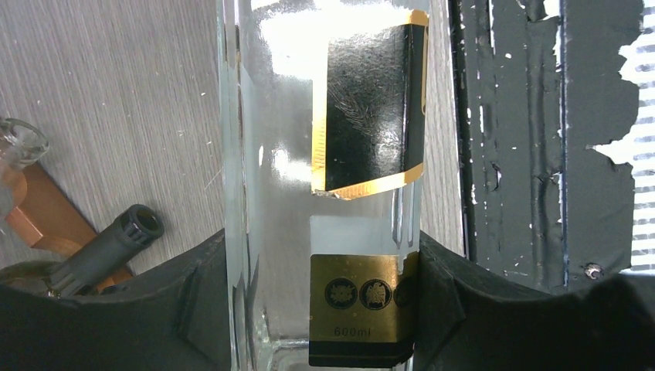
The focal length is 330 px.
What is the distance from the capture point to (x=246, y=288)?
0.105m

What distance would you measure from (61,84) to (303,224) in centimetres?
25.8

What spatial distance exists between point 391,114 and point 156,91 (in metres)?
0.210

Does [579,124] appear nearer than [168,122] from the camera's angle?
Yes

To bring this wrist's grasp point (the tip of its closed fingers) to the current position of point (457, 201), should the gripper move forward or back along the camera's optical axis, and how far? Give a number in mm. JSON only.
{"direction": "forward", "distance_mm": 84}

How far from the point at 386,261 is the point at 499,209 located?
0.165m

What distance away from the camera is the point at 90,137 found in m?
0.253

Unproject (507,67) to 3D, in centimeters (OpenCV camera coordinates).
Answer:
(11.6, -7.7, 21.3)

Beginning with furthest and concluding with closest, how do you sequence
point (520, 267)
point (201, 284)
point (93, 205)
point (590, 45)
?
1. point (93, 205)
2. point (520, 267)
3. point (590, 45)
4. point (201, 284)

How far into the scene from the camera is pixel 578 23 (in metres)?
0.203

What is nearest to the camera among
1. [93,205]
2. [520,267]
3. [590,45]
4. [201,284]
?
[201,284]

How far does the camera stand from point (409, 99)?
9.5cm

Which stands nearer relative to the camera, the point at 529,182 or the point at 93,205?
the point at 529,182

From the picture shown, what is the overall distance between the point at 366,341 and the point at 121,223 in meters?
0.192

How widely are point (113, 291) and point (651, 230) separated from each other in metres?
0.302

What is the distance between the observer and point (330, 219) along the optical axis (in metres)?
0.099

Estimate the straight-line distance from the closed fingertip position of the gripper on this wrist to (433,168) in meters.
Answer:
0.116

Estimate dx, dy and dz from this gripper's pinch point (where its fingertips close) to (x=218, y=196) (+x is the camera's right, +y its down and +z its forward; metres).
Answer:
(-0.079, -0.011, 0.101)

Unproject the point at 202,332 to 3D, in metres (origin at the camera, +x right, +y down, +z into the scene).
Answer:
(-0.034, 0.039, 0.090)

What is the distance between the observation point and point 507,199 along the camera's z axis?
22.8 centimetres

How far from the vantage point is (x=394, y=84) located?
0.308 feet

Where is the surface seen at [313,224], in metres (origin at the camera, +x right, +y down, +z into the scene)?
(-0.004, 0.011, 0.099)

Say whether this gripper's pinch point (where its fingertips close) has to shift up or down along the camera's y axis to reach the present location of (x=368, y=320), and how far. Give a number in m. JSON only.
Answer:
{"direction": "down", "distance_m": 0.023}

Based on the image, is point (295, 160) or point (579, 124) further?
point (579, 124)

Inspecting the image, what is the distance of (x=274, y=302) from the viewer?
0.104 metres

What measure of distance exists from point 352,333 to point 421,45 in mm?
88

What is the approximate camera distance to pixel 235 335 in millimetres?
109
